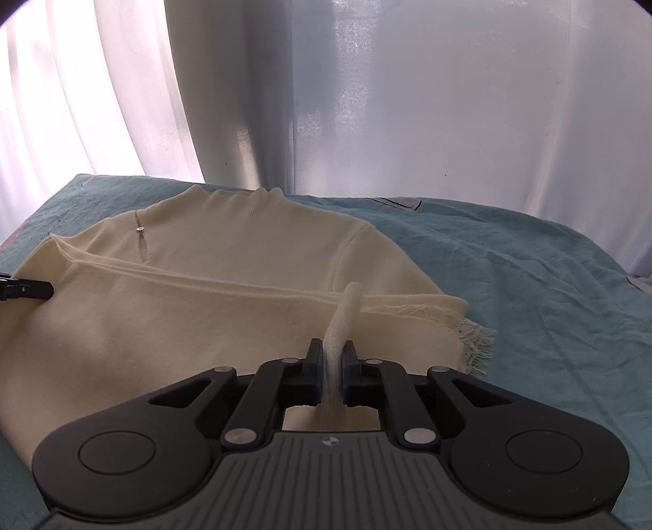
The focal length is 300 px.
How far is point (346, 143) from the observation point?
0.371 m

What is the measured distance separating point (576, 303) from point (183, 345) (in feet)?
0.969

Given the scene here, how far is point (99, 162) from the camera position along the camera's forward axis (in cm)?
51.6

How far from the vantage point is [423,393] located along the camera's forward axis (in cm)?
8.2

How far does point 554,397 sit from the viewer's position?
0.146 metres

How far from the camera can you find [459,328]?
17.2 centimetres

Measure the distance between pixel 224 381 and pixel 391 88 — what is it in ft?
1.137

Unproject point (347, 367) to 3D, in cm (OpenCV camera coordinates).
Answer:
(0.5, 3.1, 10.1)

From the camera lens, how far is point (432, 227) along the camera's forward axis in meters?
0.292

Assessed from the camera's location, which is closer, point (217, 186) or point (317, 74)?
point (317, 74)

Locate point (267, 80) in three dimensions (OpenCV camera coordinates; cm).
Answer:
(-8.3, -25.2, 32.6)

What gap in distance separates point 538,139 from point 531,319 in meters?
0.229

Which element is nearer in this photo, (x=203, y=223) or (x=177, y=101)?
(x=203, y=223)

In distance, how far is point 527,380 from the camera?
0.158m

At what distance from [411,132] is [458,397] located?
34.1 cm

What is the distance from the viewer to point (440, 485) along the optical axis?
0.138 feet
